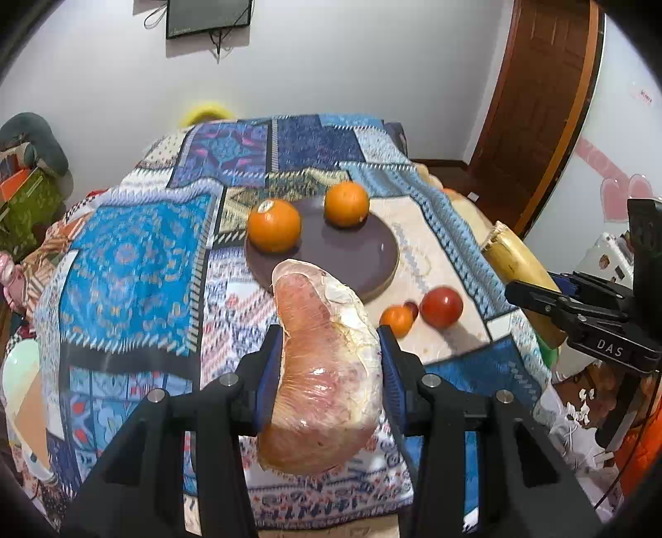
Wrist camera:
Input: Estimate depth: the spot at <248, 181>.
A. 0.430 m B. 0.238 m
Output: A
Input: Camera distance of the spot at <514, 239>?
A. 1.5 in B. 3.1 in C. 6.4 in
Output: C
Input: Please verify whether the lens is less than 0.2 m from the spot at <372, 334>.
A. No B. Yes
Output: B
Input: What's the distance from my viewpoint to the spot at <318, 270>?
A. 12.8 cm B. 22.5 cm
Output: A
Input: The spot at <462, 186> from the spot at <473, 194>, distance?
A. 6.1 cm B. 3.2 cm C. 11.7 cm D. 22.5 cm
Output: C
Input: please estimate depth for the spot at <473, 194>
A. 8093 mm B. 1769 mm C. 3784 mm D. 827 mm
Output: B
